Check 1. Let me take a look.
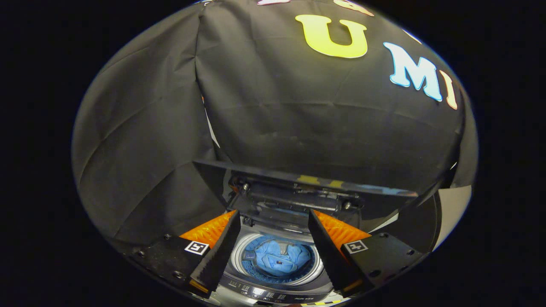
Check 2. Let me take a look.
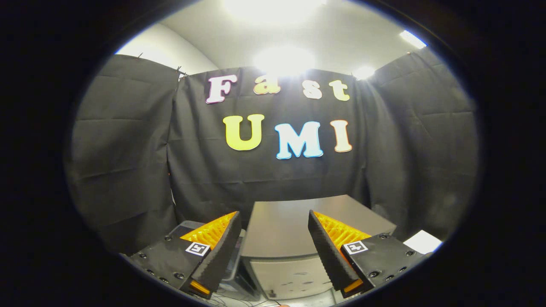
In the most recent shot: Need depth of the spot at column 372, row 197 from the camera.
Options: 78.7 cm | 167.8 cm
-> 78.7 cm
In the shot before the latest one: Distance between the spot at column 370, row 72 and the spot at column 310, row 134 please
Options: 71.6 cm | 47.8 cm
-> 47.8 cm
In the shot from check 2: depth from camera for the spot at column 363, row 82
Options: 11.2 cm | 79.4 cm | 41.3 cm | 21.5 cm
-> 79.4 cm
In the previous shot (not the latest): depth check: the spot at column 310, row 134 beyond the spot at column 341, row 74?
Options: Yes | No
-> Yes
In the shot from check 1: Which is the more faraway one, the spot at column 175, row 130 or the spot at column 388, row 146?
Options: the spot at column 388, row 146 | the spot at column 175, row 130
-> the spot at column 388, row 146
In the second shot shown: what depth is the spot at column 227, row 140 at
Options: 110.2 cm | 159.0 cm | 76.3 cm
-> 76.3 cm
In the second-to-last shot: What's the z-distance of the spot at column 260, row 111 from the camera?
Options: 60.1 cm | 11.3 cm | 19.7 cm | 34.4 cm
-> 60.1 cm
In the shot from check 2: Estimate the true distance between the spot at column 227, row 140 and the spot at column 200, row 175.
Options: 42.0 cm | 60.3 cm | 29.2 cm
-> 29.2 cm
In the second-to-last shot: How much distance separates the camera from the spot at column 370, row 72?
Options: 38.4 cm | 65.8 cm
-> 38.4 cm
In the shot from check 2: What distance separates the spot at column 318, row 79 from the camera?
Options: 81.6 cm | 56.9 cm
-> 81.6 cm
